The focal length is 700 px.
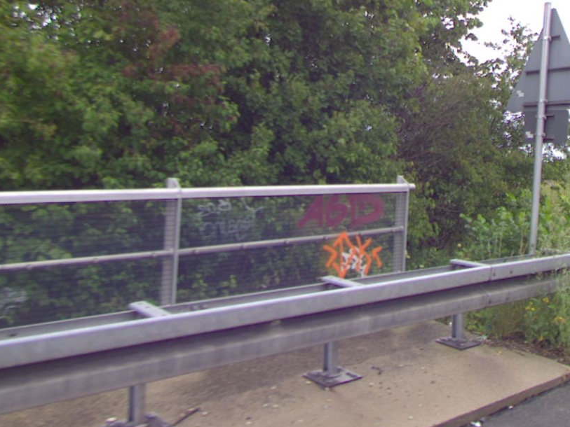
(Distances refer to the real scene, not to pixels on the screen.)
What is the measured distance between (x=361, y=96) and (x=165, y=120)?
3.04 meters

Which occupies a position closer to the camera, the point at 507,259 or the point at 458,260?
the point at 507,259

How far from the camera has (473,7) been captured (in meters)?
10.6

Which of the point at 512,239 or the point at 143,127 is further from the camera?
the point at 512,239

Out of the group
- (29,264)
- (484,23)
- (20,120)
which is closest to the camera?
(20,120)

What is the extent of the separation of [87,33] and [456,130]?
5536mm

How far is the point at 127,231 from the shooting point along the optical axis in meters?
5.63

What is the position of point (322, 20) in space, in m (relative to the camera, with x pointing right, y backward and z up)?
(0.37, -6.72, 1.83)

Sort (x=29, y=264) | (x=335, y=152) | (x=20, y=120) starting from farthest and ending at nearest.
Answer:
(x=335, y=152) > (x=29, y=264) > (x=20, y=120)

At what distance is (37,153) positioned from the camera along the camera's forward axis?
5.48m

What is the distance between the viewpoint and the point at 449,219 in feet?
28.4

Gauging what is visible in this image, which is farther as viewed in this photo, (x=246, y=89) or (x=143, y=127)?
(x=246, y=89)

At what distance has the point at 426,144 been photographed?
28.2 feet

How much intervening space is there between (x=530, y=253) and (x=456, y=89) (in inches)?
97.1

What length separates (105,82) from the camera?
538 cm

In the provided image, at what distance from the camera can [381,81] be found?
738 cm

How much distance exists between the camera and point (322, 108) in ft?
24.3

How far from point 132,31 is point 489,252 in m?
4.43

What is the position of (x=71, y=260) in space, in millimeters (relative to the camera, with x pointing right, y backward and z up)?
(-1565, -5309, -319)

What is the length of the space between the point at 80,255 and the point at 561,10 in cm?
516

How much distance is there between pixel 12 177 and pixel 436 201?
5.28 meters

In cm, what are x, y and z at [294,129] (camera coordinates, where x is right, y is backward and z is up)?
(10, -669, 78)

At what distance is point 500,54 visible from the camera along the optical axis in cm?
1011
